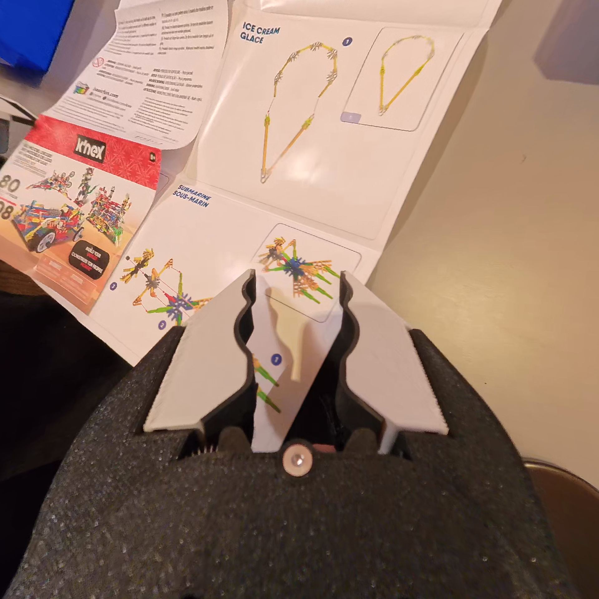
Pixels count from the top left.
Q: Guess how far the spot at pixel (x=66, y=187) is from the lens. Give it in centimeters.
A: From where the picture was taken, the spot at pixel (x=66, y=187) is about 24.4 centimeters away.
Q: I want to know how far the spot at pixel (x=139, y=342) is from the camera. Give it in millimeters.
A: Relative to the camera, the spot at pixel (x=139, y=342) sits at a depth of 182 millimeters.
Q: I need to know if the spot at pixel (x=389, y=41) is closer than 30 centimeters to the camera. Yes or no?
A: yes
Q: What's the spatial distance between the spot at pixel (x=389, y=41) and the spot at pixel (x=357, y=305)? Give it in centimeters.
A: In the real scene, the spot at pixel (x=389, y=41) and the spot at pixel (x=357, y=305) are separated by 18.4 centimeters, point to point.
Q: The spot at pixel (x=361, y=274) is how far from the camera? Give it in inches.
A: Measured from the camera, the spot at pixel (x=361, y=274) is 6.2 inches away.
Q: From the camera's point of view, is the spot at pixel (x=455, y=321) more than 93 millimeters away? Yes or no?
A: yes
